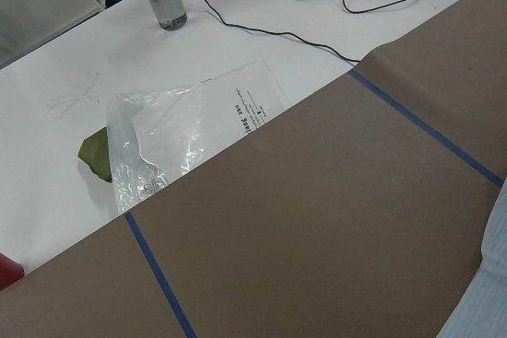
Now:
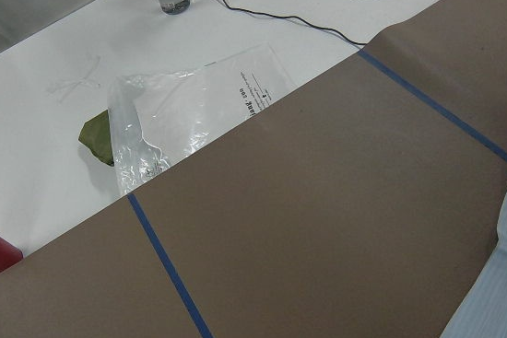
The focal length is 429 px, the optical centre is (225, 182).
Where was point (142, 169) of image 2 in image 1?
[139, 187]
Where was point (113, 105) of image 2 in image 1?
[112, 122]
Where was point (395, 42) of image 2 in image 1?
[385, 62]
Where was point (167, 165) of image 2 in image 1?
[164, 182]
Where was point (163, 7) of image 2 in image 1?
[160, 24]
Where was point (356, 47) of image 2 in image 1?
[349, 64]
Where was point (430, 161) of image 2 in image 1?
[418, 181]
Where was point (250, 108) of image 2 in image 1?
[245, 124]
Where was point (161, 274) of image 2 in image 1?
[157, 292]
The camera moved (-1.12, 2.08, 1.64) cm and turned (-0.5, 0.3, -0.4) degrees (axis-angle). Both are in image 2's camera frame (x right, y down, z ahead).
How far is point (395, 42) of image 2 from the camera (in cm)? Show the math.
Match in image 1: (385, 62)
Lens distortion: small
Corrected for the turn = (385, 62) rotated by (0.5, -0.3, 0.4) degrees = (384, 59)
Parallax in y = 59 − 42 = 17 px
Pixels from centre = 59 − 182 = -123 px
Depth = (focal length × move down − pixels from centre × move ahead) / parallax = (429 × 2.08 − (-123) × 1.64) / 17 = (892.32 − (-201.72)) / 17 = 1094.04 / 17 = 64.4 cm
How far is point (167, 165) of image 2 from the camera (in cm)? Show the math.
Match in image 1: (164, 182)
Lens distortion: small
Corrected for the turn = (164, 182) rotated by (0.5, -0.3, 0.4) degrees = (162, 178)
Parallax in y = 178 − 165 = 13 px
Pixels from centre = 178 − 182 = -4 px
Depth = (focal length × move down − pixels from centre × move ahead) / parallax = (429 × 2.08 − (-4) × 1.64) / 13 = (892.32 − (-6.56)) / 13 = 898.88 / 13 = 69.1 cm
